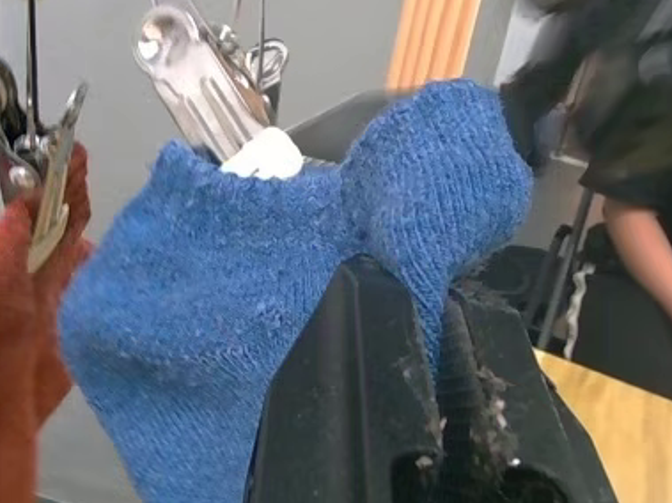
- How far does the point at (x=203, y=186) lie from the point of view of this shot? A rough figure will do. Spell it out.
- five inches
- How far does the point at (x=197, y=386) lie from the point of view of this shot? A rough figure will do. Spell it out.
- four inches
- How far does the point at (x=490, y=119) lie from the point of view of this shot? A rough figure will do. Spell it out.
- four inches
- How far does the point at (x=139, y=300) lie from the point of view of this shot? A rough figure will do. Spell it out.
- five inches
